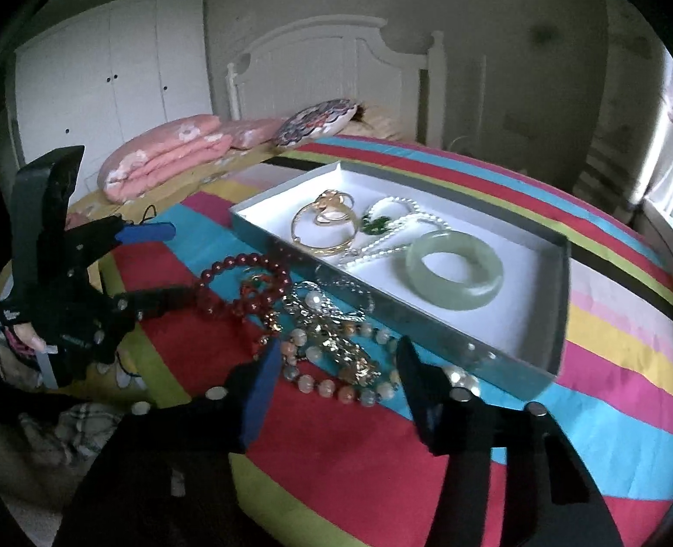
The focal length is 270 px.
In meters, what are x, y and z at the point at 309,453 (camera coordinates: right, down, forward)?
(-0.014, 0.090, 0.111)

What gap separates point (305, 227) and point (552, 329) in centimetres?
23.4

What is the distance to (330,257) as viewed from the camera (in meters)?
0.226

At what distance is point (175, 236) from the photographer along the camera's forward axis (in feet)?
0.923

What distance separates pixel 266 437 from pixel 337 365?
5.9 centimetres

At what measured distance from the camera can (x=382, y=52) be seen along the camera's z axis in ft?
2.927

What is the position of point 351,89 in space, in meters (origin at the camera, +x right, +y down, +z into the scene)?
(0.073, -0.906, 1.094)

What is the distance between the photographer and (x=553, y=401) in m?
0.111

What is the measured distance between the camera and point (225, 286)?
20.9 cm

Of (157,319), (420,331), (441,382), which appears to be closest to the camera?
(441,382)

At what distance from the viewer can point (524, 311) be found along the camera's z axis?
0.539 ft

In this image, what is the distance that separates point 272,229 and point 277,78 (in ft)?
5.104

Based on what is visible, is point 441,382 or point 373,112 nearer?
point 441,382

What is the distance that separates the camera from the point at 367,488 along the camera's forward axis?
0.096m

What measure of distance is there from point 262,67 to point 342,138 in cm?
132.0

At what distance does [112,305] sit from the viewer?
0.115 metres

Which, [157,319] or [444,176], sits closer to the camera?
[157,319]

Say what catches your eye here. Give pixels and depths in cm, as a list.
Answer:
- green stone pendant [377,225]: 24.7 cm
